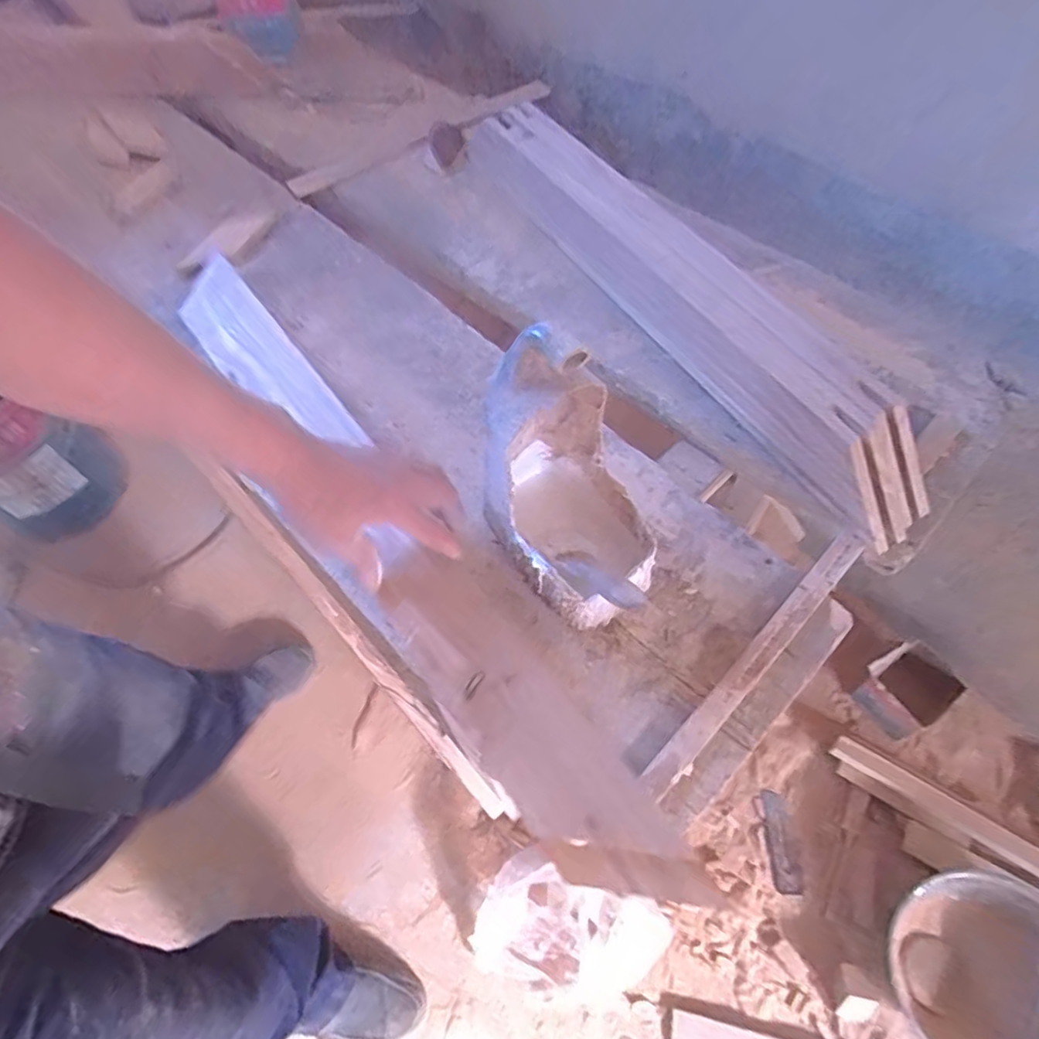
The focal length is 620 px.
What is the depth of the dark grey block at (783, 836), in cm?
104.3
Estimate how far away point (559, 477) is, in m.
0.414
